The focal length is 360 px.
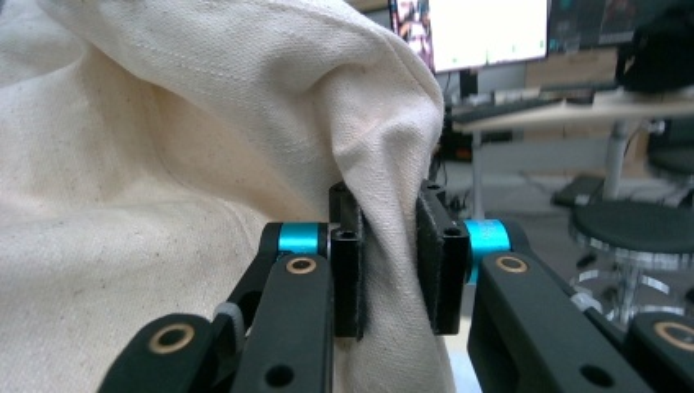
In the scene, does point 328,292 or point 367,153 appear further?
point 367,153

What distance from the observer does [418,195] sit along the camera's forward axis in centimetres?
10.0

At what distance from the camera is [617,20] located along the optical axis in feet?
4.499

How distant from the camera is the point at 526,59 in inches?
57.52

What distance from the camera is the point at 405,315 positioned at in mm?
86

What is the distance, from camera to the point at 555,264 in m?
1.517

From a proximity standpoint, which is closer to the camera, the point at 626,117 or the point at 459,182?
the point at 626,117

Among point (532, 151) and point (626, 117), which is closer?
point (626, 117)

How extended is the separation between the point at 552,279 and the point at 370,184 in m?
0.047

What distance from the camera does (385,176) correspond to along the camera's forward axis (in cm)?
9.5

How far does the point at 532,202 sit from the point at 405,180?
2.248 meters

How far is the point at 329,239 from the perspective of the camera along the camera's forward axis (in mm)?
83

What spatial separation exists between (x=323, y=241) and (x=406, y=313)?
0.027 meters

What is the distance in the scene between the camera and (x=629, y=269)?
1.010 meters

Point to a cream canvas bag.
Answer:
(162, 164)

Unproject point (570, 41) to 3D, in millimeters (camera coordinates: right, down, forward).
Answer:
(926, -639, 1465)

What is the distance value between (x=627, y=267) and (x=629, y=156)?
1361 mm

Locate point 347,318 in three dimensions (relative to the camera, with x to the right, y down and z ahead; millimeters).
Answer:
(0, 29, 85)
